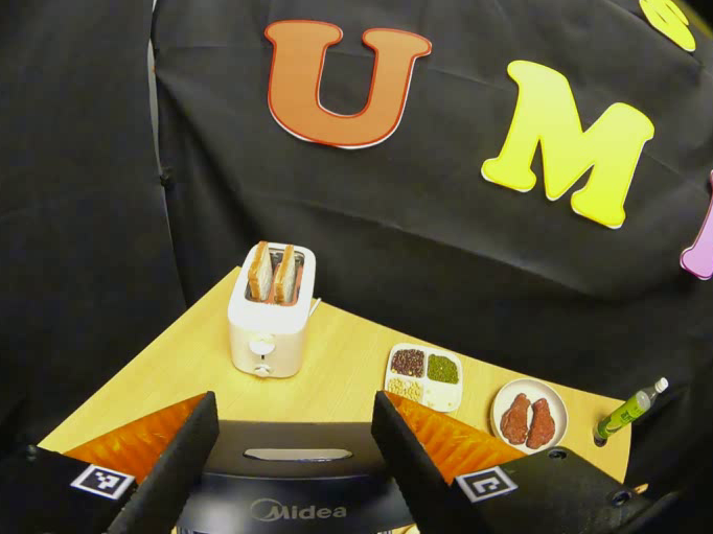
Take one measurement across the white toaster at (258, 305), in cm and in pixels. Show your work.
Actual size ~ 10.9 cm
Edge pixels: (230, 299), (308, 318)
Apparent size = sqrt((308 - 230)**2 + (318 - 299)**2) = 80 px
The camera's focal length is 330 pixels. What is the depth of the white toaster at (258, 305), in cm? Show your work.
Distance = focal length * actual size / apparent size = 330 * 10.9 / 80 = 45.0 cm
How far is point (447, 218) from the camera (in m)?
0.58
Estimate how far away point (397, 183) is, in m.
0.58
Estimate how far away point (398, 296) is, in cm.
71.4
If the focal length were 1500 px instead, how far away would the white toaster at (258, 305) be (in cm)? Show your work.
Distance = focal length * actual size / apparent size = 1500 * 10.9 / 80 = 204.4 cm
